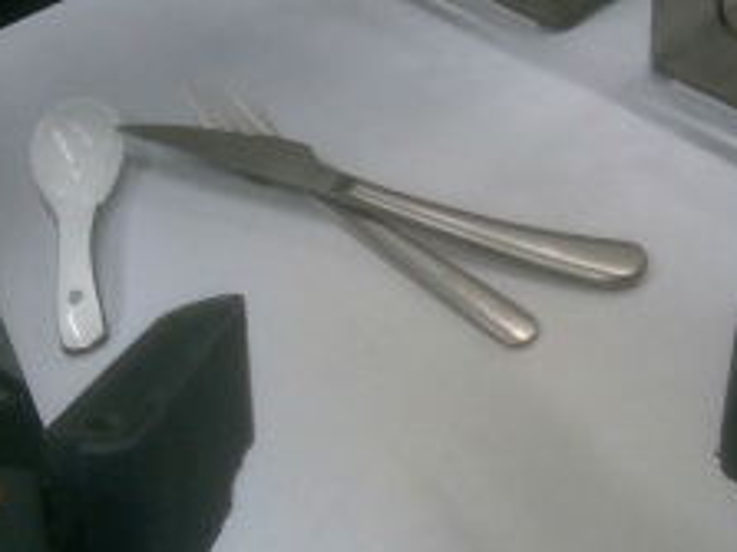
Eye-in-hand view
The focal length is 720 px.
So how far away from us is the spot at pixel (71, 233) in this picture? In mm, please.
298 millimetres, roughly.
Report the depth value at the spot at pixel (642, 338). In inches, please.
About 8.2 inches from the camera.
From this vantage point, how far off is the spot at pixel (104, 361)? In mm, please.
258 millimetres from the camera.
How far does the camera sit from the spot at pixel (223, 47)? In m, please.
Maybe 0.382 metres.
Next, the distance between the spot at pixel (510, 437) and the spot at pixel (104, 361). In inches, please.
That's roughly 5.7 inches.
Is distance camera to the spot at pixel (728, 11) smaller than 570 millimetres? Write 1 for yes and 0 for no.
1
